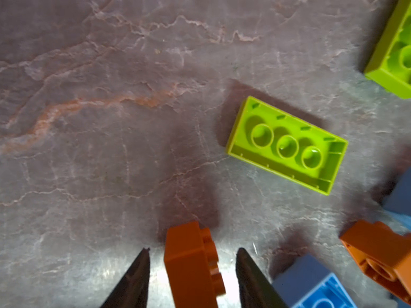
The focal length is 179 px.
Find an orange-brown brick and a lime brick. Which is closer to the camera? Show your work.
Orange-brown brick: pixel (190, 274), depth ≈ 8.6 cm
Lime brick: pixel (286, 145), depth ≈ 10.7 cm
Compare the depths: 8.6 < 10.7
Answer: orange-brown brick
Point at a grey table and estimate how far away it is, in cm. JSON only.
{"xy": [51, 137], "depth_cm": 10.3}
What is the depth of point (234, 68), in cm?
10.9
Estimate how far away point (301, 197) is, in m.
0.117
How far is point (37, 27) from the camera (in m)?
0.100
